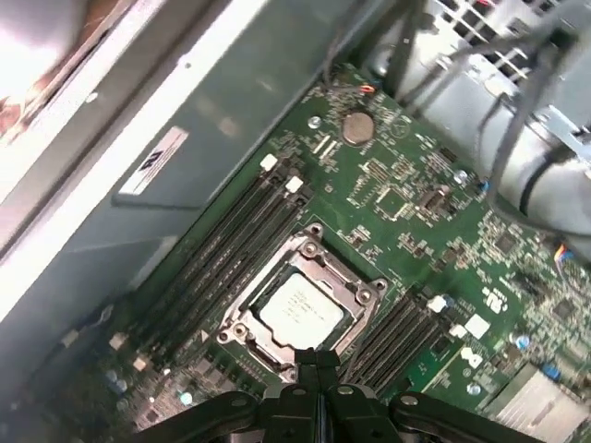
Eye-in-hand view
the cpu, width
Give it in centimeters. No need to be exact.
About 5 cm.

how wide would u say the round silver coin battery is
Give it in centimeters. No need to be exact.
2 cm, roughly.

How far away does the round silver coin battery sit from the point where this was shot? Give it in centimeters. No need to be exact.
Maybe 23 cm.

